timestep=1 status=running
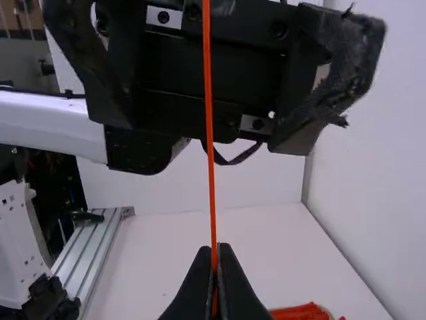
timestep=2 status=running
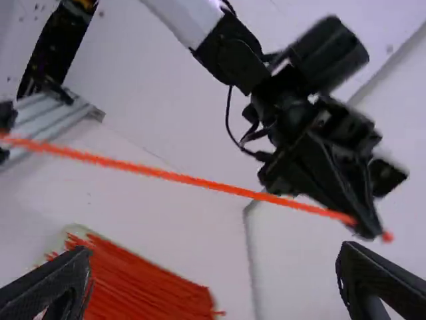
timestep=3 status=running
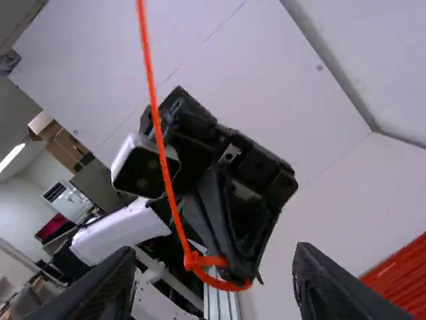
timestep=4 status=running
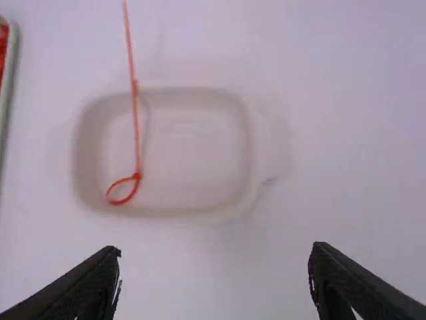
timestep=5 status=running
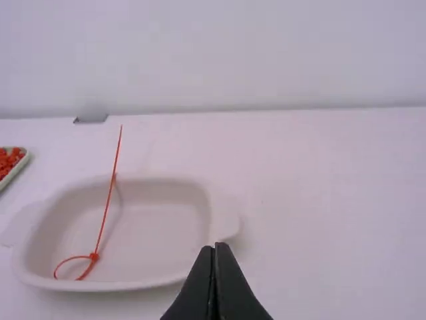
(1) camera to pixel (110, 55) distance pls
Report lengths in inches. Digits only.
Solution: 19.8
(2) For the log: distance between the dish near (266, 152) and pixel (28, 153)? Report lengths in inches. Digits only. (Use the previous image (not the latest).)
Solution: 10.9
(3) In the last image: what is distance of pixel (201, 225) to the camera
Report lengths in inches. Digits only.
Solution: 12.0
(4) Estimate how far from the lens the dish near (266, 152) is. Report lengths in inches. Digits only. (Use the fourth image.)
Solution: 9.8
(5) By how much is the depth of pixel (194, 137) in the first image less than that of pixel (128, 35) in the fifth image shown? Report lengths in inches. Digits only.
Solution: 13.8
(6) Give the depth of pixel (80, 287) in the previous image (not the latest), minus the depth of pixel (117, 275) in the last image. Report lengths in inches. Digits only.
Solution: -7.7
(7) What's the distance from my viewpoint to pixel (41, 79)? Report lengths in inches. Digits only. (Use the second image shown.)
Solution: 29.5
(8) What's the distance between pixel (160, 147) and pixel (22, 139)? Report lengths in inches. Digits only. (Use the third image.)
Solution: 193.5
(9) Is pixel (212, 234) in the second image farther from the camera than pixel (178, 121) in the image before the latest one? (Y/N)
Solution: Y
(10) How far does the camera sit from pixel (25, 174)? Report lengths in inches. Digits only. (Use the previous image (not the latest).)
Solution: 12.0
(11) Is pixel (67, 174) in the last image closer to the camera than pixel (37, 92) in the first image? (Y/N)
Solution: N
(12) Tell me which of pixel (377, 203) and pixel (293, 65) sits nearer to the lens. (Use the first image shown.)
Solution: pixel (293, 65)
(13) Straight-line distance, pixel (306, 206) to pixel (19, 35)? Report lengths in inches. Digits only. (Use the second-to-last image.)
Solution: 16.2
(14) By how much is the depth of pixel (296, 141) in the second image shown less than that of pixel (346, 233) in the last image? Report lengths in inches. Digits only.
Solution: 3.0
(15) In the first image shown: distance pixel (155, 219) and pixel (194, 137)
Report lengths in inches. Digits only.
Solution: 32.3
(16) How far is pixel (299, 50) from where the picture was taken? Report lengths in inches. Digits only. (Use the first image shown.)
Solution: 4.4
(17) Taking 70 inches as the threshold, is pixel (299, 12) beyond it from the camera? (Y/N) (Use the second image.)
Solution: N
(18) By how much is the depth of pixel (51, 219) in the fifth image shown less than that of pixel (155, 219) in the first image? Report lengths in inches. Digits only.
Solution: 24.2
